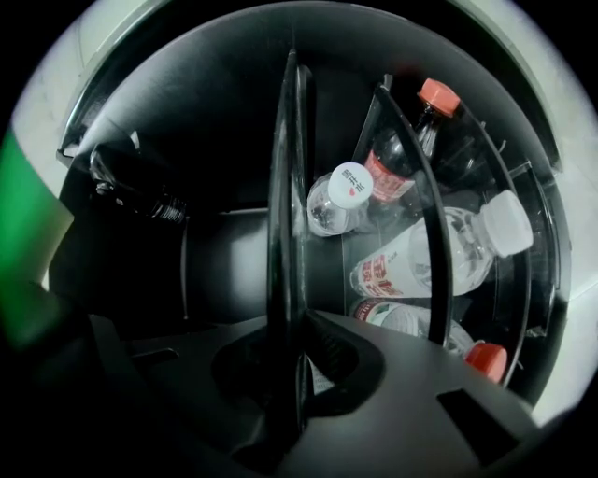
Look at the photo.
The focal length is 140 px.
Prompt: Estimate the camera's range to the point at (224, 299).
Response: roughly 31.5cm

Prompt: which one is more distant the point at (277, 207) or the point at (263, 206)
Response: the point at (263, 206)

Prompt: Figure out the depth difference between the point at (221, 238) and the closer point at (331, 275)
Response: roughly 4.7cm

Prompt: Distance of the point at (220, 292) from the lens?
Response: roughly 31.8cm

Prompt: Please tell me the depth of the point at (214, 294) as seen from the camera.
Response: roughly 31.8cm

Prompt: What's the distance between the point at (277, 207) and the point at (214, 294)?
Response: roughly 36.2cm

